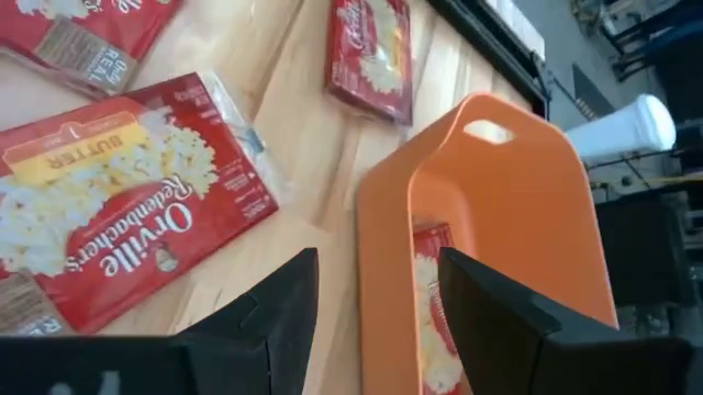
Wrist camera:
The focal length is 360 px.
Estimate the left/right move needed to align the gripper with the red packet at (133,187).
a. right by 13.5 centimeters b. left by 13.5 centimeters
b.
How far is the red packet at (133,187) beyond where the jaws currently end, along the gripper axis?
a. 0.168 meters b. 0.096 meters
b.
